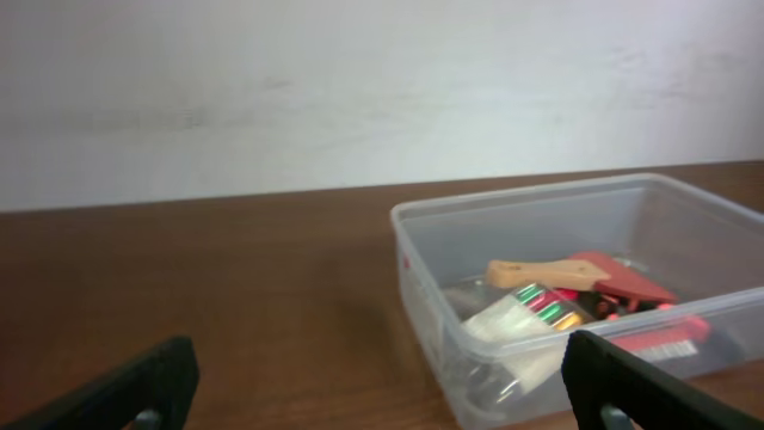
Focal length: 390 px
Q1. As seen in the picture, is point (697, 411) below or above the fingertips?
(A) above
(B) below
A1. (B)

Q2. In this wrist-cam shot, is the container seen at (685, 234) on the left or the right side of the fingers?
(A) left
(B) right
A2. (B)

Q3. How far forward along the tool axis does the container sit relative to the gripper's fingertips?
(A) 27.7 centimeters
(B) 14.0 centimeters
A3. (A)

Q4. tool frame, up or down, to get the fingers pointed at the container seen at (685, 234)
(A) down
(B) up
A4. (A)

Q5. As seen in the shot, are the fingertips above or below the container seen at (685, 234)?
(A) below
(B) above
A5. (A)

